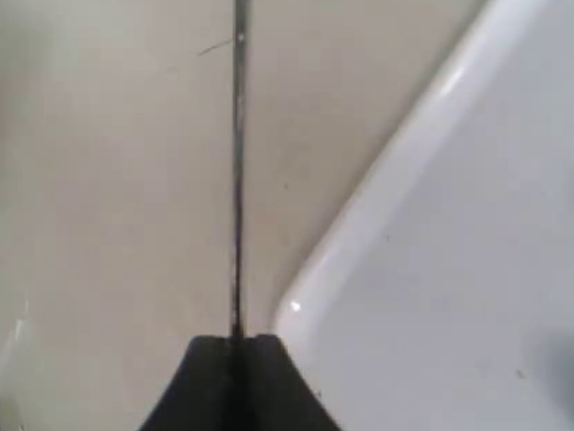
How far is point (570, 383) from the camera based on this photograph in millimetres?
223

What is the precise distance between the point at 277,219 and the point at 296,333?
7.1 centimetres

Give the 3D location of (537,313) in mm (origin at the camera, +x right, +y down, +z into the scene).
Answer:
(83, 33, 238)

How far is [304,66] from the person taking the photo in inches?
15.17

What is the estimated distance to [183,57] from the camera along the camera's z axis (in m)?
0.503

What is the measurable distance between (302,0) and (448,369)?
24.6cm

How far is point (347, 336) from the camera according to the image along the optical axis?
0.968 ft

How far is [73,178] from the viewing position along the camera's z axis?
59.1 centimetres

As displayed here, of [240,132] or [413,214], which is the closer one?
[413,214]

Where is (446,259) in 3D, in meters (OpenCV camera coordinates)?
(0.061, 0.017, 0.271)

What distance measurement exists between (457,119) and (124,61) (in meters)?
0.380

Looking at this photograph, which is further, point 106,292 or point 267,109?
point 106,292

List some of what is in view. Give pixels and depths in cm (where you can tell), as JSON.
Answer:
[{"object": "tray", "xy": [441, 349], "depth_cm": 26.0}, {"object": "skewer", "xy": [238, 102]}]

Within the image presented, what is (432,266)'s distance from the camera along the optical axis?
0.274m

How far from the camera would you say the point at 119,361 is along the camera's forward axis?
43.4cm

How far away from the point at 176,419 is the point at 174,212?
1.184 feet

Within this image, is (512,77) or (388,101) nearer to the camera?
(512,77)

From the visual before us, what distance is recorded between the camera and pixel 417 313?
0.273 metres
